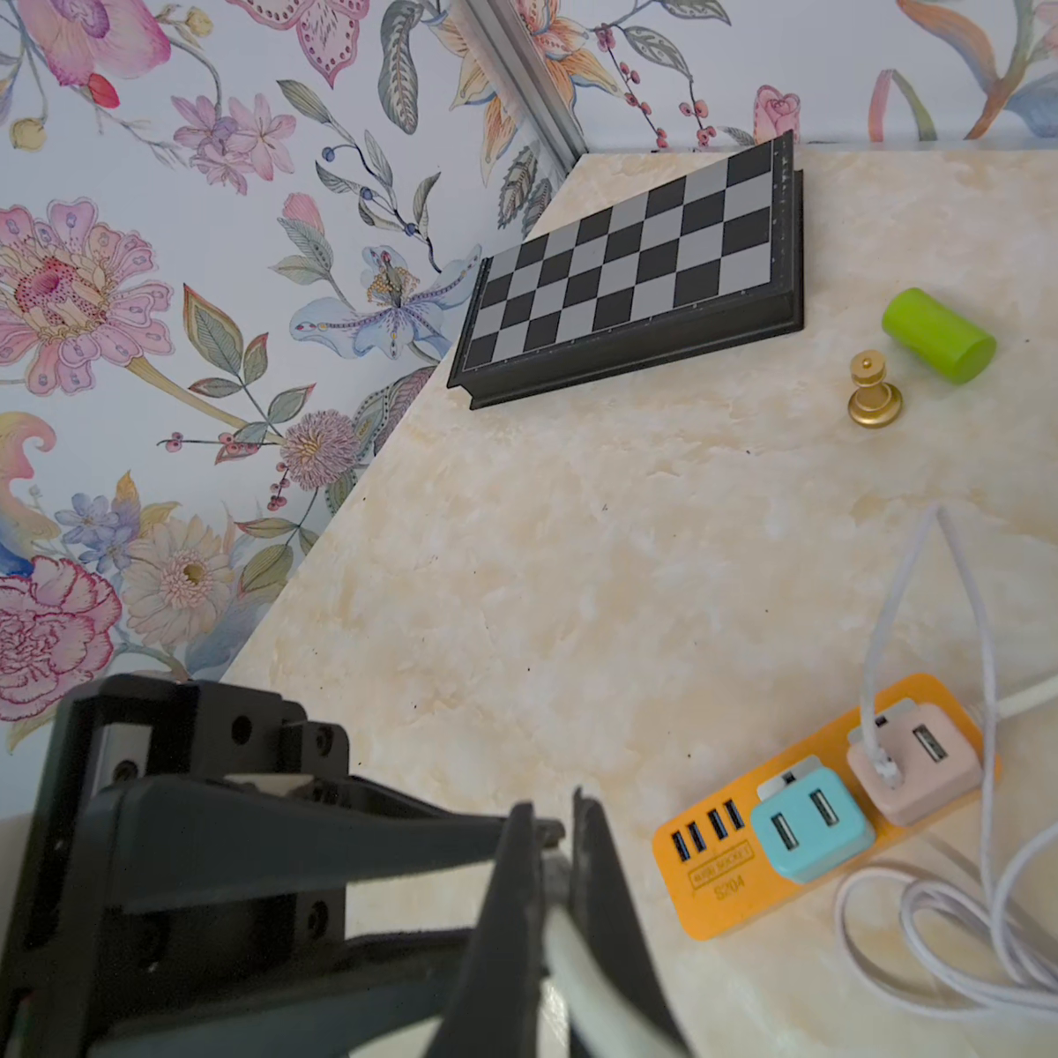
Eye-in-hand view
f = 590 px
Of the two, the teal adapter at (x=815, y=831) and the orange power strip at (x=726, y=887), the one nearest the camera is the teal adapter.
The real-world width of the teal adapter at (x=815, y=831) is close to 0.039 m.
